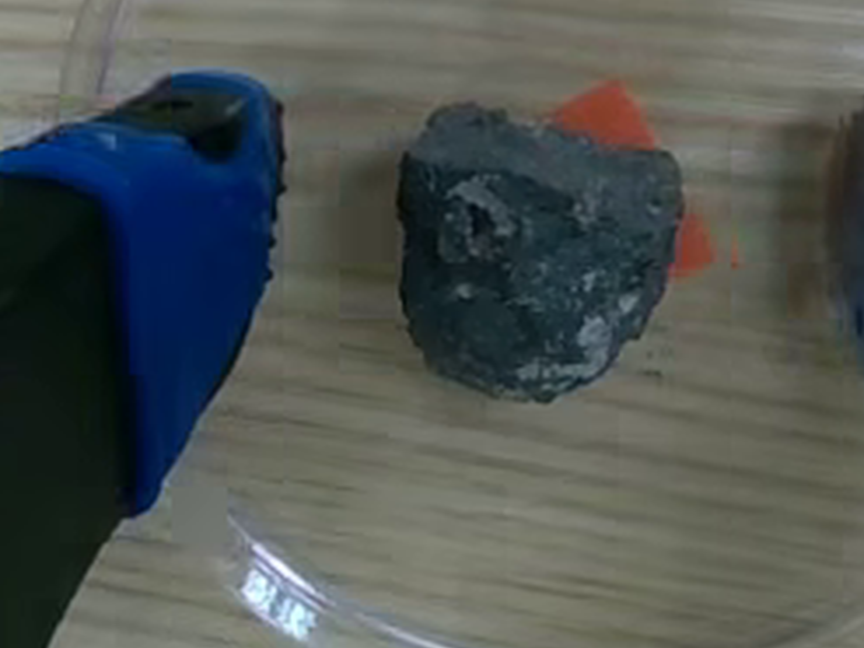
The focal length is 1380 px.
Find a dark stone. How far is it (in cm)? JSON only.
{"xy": [540, 232], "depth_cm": 10.7}
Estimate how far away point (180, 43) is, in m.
0.132
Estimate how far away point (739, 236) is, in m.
0.129
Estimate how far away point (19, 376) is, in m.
0.091
